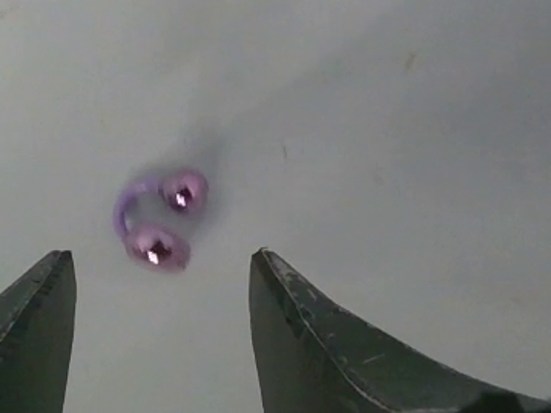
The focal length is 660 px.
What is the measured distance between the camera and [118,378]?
0.18m

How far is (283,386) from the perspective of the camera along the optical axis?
0.11 m

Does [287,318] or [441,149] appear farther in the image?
[441,149]

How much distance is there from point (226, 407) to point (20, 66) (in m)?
0.11

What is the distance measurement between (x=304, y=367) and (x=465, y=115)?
114 millimetres

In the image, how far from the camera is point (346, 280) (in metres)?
0.19

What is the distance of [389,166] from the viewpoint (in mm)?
187

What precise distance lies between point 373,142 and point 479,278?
0.05 m

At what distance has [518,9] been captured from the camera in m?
0.19

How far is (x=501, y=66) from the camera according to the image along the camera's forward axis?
18.8cm

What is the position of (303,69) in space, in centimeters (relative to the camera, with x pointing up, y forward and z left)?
(3.8, 18.5, -0.7)

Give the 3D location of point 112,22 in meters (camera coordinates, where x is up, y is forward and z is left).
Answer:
(0.053, 0.183, 0.047)

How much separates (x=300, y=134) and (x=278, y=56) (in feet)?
0.07

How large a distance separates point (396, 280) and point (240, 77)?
0.07 metres

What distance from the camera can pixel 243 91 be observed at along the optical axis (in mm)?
185

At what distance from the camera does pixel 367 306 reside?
0.614ft

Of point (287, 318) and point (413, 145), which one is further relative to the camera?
point (413, 145)

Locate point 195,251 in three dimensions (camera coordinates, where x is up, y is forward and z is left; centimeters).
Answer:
(-1.2, 18.5, 2.3)

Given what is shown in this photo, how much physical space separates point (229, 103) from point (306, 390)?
0.11 metres

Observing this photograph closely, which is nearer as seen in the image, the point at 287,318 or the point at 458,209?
the point at 287,318

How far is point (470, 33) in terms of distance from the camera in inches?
7.36
